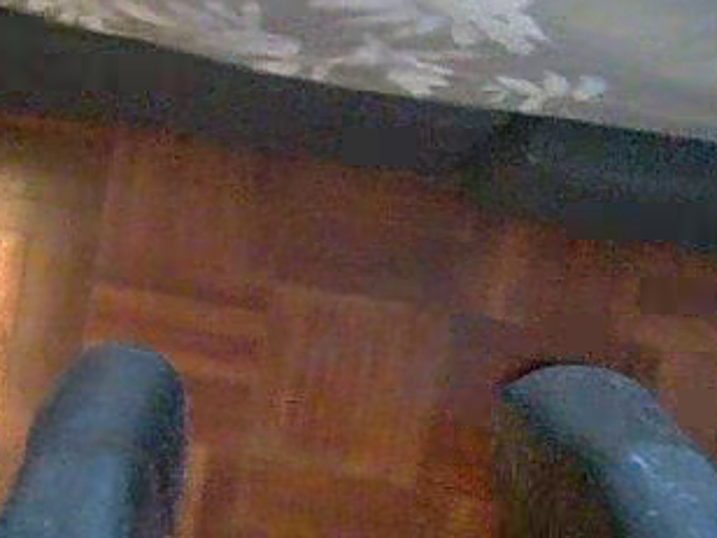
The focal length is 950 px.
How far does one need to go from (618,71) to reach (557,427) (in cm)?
29.3

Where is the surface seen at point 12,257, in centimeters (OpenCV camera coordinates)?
(-26.4, -0.9, 69.8)

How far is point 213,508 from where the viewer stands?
69.1cm

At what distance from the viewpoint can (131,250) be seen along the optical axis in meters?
0.696

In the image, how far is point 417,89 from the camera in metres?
0.391

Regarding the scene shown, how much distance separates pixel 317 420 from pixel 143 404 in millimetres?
614

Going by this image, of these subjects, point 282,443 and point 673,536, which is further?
point 282,443

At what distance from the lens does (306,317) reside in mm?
694

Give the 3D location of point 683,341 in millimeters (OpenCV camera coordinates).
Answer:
(229, 52, 689)

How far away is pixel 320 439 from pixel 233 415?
2.62 inches

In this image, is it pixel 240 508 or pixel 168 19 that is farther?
pixel 240 508

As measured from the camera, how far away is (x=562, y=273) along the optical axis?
0.690 metres

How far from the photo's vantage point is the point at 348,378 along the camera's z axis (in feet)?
2.272

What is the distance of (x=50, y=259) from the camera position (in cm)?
69.7

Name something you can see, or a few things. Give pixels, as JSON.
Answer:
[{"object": "dark base strip", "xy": [685, 189]}]

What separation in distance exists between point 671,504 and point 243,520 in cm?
65.4

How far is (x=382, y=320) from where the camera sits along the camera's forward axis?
692 mm

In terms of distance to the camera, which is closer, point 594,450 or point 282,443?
point 594,450
